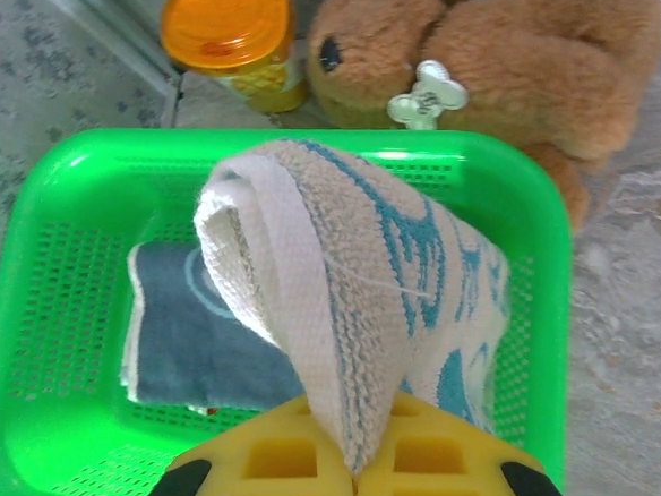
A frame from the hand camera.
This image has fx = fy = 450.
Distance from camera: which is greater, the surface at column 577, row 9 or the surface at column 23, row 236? Probably the surface at column 23, row 236.
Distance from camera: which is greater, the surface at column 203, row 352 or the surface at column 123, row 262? Probably the surface at column 123, row 262.
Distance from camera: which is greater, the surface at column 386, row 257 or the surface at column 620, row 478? Probably the surface at column 620, row 478.
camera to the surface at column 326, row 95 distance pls Its depth is about 12.2 inches.
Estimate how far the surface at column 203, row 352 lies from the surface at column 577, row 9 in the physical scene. Straight line: 12.9 inches.
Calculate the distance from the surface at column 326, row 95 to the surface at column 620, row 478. They're about 12.9 inches apart.
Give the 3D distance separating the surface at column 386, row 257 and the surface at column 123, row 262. Somewhere around 14.5 inches.
